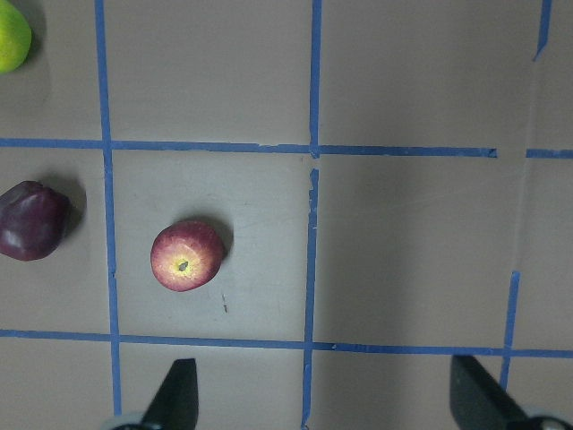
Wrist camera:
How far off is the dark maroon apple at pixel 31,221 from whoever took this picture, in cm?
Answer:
Close to 43.6 cm.
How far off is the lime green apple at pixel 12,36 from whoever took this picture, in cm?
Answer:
Close to 41.4 cm.
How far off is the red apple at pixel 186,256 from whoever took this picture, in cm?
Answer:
Close to 43.6 cm.
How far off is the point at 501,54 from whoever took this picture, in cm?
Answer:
Close to 44.0 cm.
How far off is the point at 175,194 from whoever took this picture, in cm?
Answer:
Close to 48.0 cm.
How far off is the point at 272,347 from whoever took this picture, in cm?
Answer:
Close to 51.4 cm.
